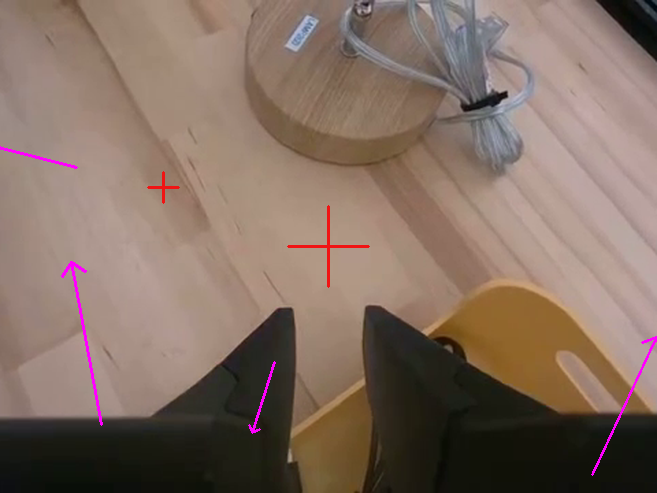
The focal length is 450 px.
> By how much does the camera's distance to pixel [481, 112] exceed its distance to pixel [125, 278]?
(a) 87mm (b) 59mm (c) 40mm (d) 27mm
c
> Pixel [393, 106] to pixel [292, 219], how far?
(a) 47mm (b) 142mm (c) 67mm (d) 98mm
d
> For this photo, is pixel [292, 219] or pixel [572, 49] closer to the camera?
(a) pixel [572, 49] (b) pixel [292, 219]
b
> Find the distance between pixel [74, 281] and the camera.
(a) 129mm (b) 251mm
b
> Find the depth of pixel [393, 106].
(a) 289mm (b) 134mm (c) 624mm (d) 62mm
a
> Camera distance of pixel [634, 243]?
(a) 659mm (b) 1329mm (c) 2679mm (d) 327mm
d
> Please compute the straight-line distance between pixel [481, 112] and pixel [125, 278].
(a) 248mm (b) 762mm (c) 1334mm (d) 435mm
a
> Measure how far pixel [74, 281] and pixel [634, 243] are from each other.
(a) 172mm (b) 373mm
b
